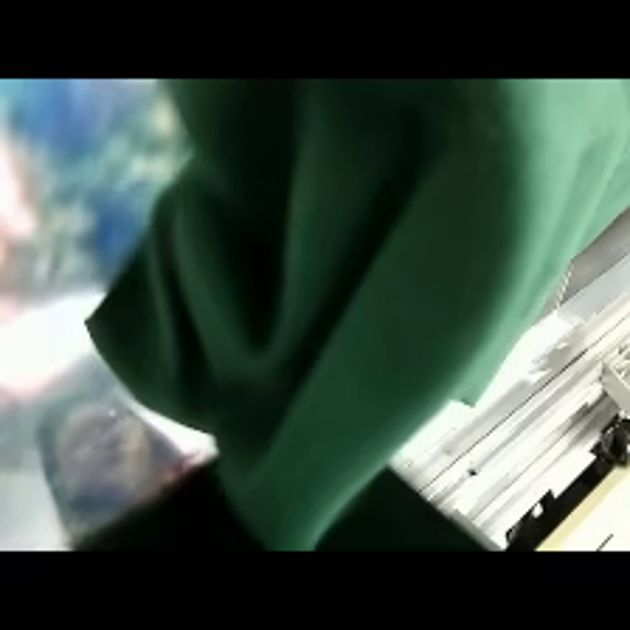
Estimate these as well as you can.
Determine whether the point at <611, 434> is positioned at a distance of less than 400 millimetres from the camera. No.
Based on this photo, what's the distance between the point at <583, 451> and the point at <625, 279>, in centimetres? 21.6
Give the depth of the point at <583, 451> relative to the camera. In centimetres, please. 58.3
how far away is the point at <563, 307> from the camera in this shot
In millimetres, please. 378
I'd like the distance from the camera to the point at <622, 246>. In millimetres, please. 399
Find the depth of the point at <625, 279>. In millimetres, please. 422
